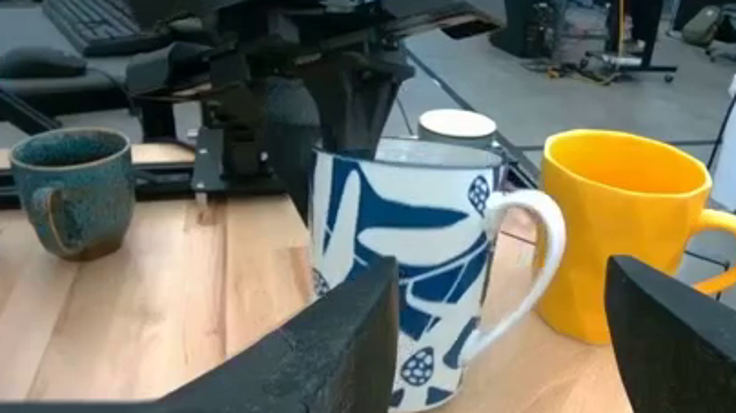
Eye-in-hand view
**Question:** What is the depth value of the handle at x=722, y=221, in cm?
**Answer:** 29.5 centimeters.

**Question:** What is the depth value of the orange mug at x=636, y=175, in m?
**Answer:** 0.345 meters.

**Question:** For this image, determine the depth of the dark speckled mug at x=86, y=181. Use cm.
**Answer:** 53.4 centimeters.

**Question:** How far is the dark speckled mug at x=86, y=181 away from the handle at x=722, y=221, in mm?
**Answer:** 527 millimeters.

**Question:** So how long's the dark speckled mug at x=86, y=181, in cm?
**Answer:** 13.0 centimeters.

